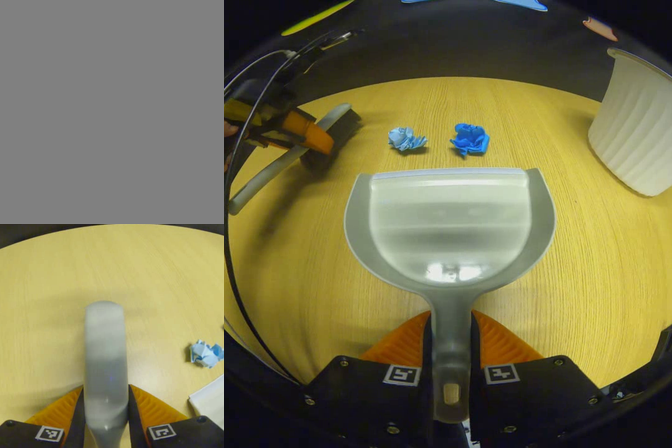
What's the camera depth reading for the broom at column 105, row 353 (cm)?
13.3 cm

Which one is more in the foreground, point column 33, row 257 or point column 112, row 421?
point column 112, row 421

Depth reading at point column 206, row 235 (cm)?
32.4 cm

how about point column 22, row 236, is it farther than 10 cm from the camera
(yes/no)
yes

